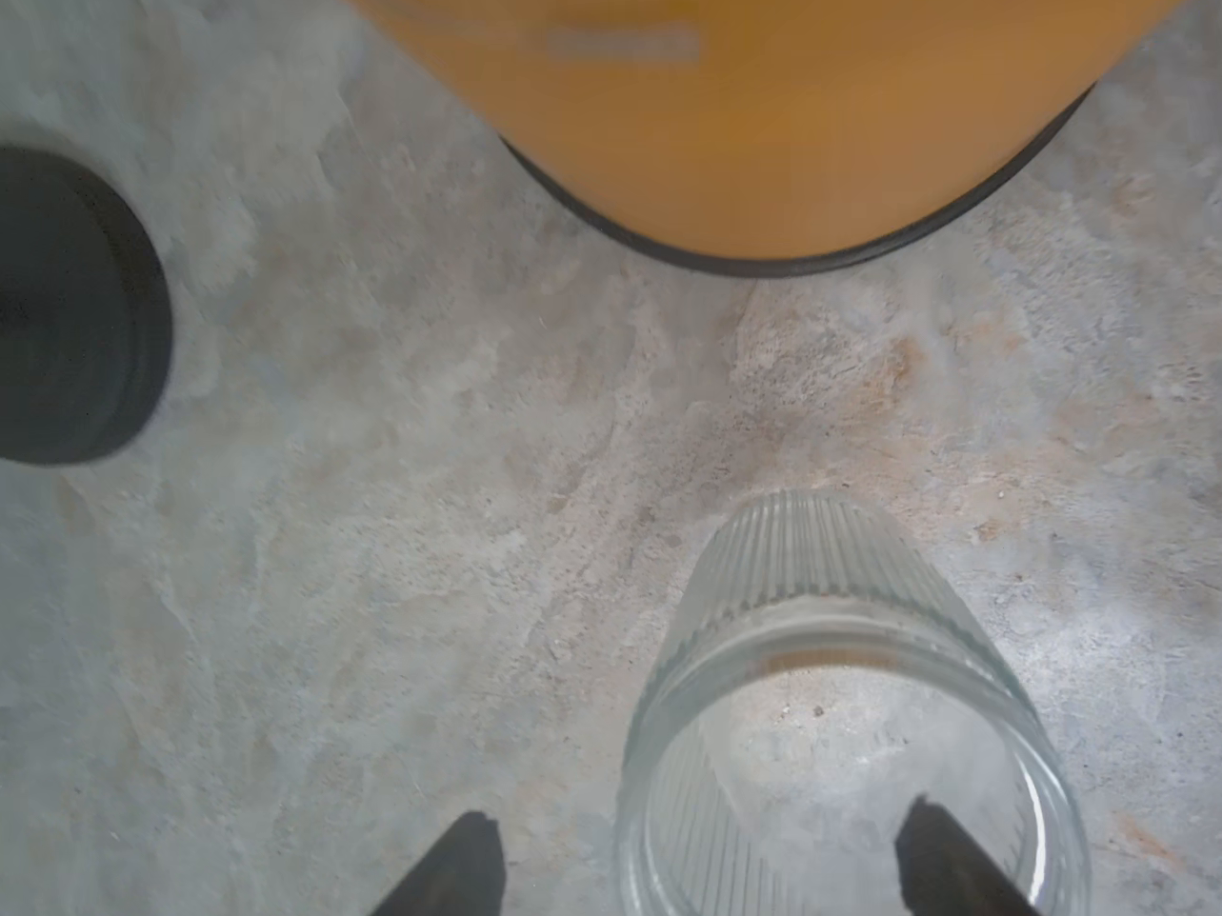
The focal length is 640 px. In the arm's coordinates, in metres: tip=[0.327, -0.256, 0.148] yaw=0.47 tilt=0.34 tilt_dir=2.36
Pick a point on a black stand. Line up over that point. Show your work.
Black stand: at (21, 298)
Where the gripper would land: (748, 555)
Error right in the picture ≈ -0.263 m
Error up in the picture ≈ 0.089 m
Picture right, in the arm's axes = (cos(yaw), sin(yaw)) = (cos(0.47), sin(0.47)) = (0.892, 0.453)
Picture up, in the arm's axes = (-sin(yaw), cos(yaw)) = (-0.453, 0.892)
Move = error right × picture right + error up × picture up = -0.263 × (0.892, 0.453) + 0.089 × (-0.453, 0.892) = (-0.275, -0.040) m
Goal = tip + move = (0.327, -0.256) + (-0.275, -0.040) = (0.052, -0.296) m
Distance to move = √((-0.275)² + (-0.040)²) = 0.278 m
Lined up already (within 0.02 m)? 0.278 ≥ 0.02, so no
